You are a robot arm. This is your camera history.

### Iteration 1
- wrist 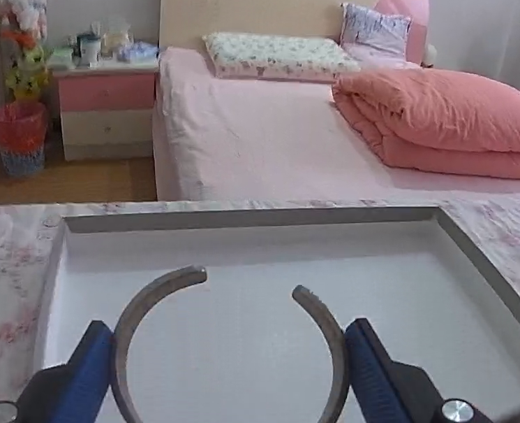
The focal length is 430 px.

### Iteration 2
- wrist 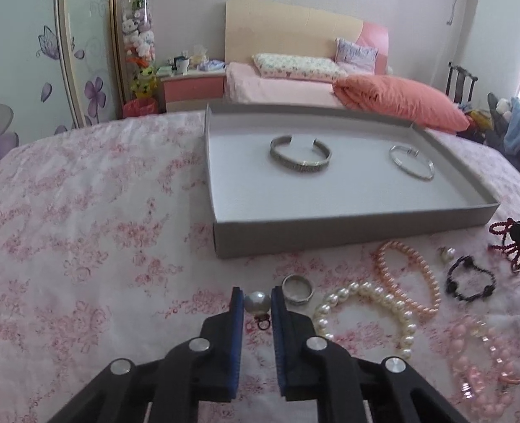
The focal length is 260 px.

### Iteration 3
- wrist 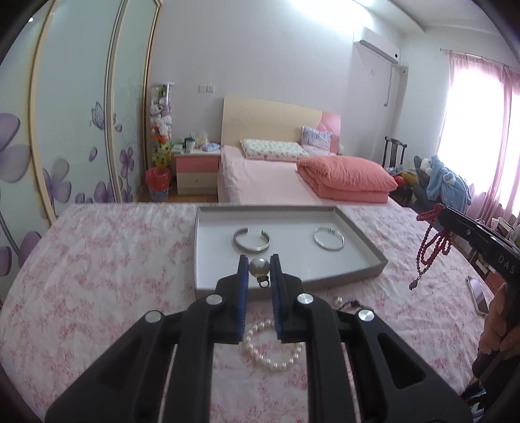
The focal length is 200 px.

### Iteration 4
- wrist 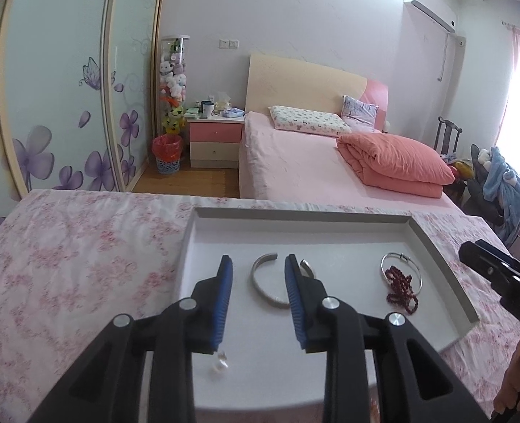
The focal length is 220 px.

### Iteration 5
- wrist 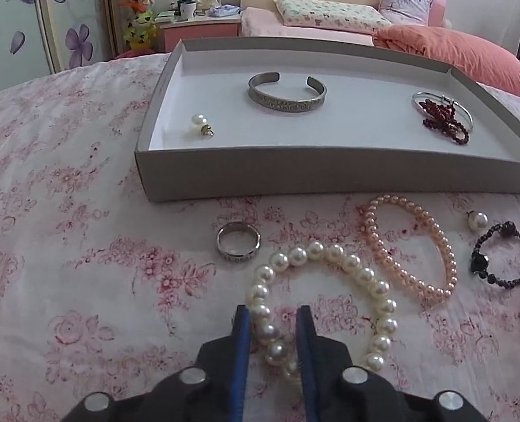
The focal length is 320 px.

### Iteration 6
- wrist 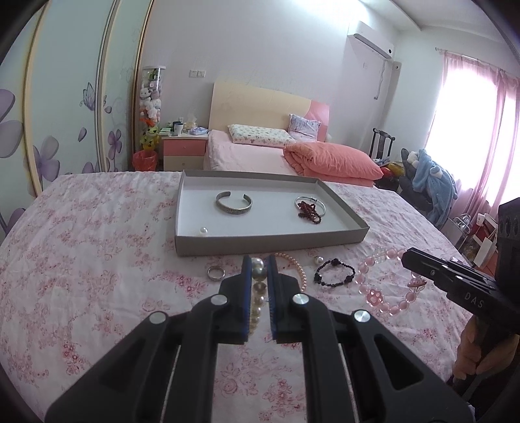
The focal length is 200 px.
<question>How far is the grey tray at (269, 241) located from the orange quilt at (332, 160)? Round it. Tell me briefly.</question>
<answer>Around 1.2 m.</answer>
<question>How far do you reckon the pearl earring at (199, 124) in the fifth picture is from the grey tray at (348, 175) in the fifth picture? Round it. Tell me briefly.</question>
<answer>~0.1 m</answer>
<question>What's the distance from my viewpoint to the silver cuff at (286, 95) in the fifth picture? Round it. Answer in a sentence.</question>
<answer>The depth is 0.3 m.</answer>
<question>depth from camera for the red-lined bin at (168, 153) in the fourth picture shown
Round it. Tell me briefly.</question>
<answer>Close to 1.7 m.</answer>
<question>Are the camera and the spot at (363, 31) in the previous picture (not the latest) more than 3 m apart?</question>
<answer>nope</answer>
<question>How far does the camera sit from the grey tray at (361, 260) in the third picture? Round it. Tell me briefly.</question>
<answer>Somewhere near 0.3 m.</answer>
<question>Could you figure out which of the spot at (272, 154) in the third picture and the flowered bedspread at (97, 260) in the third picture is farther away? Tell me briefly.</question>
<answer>Farther: the spot at (272, 154) in the third picture</answer>
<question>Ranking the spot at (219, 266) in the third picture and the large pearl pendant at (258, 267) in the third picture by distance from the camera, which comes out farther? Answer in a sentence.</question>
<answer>It would be the spot at (219, 266) in the third picture.</answer>
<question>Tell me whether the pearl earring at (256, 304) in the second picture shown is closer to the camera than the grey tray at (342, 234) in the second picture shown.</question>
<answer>yep</answer>
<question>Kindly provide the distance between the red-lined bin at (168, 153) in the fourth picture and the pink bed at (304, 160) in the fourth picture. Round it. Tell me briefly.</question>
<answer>Estimated: 1.1 m.</answer>
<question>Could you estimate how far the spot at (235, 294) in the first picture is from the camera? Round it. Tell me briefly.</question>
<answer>Depth: 0.3 m.</answer>
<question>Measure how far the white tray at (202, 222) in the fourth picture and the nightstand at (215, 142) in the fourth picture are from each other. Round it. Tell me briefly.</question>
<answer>Best guess: 1.6 m.</answer>
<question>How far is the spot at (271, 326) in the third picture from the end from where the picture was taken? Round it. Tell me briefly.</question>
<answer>0.2 m, roughly.</answer>
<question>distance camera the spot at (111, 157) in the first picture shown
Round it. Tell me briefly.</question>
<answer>Roughly 1.9 m.</answer>
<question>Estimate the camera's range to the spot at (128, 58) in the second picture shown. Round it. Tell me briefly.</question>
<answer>Looks like 1.5 m.</answer>
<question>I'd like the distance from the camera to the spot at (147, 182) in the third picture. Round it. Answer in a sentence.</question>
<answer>The spot at (147, 182) in the third picture sits about 1.7 m away.</answer>
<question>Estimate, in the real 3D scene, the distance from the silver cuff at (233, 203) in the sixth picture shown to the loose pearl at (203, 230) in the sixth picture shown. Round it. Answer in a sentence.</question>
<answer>The distance is about 0.1 m.</answer>
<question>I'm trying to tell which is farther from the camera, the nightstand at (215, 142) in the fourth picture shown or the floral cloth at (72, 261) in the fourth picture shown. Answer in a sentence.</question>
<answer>It's the nightstand.</answer>
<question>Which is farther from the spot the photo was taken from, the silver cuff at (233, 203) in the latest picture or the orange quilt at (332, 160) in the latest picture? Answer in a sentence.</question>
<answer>That would be the orange quilt.</answer>
